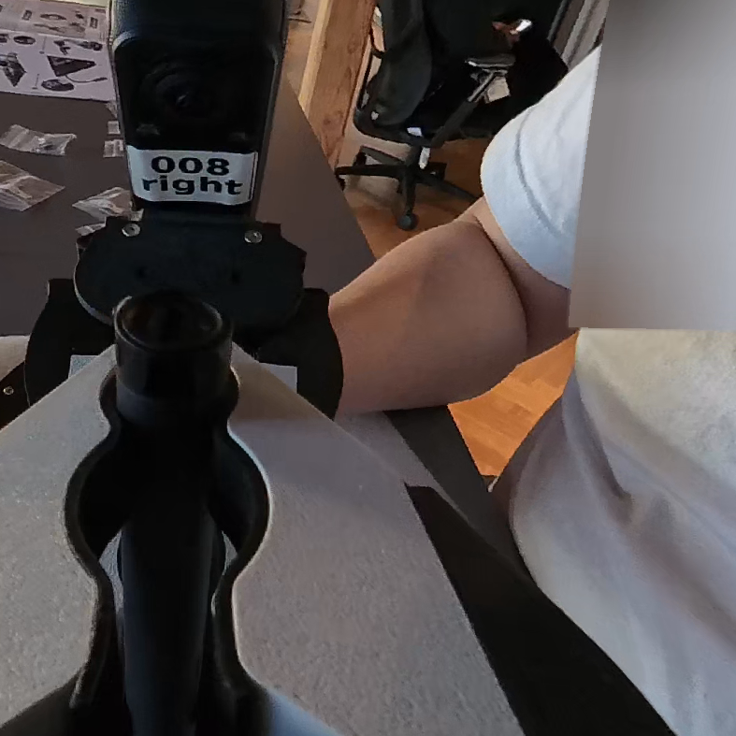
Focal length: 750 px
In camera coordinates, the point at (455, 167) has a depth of 397.7 centimetres.
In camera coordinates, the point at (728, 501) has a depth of 31.1 centimetres.
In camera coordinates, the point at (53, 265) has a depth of 48.8 centimetres.
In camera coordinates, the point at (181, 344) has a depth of 10.0 centimetres.
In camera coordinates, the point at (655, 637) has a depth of 32.1 centimetres.
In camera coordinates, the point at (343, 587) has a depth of 8.2 centimetres.
